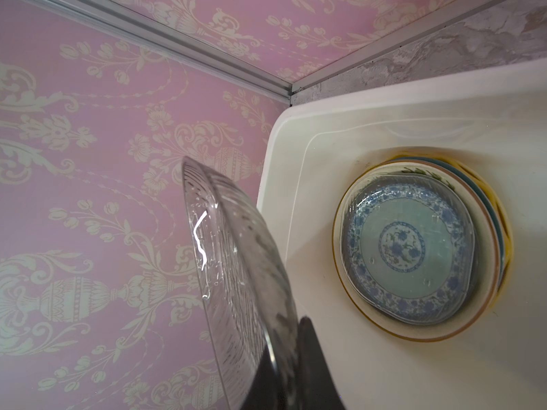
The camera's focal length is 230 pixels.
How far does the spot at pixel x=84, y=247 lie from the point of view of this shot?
Looks like 46.2 centimeters.
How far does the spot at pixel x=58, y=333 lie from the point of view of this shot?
Looks like 46.0 centimeters.
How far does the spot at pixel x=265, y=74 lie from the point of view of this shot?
Looks like 56.6 centimeters.
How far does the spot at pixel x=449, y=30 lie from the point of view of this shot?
Looks like 27.1 centimeters.
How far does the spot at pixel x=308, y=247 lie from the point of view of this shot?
Looks like 33.6 centimeters.
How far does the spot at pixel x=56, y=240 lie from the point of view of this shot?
Looks like 44.0 centimeters.
